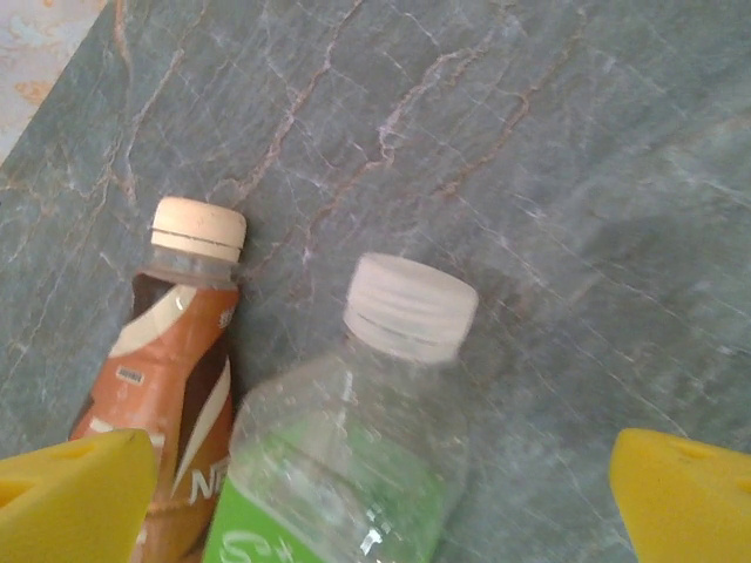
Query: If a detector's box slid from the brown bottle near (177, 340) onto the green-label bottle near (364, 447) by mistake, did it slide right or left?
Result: right
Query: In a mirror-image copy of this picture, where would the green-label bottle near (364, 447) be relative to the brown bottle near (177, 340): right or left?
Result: left
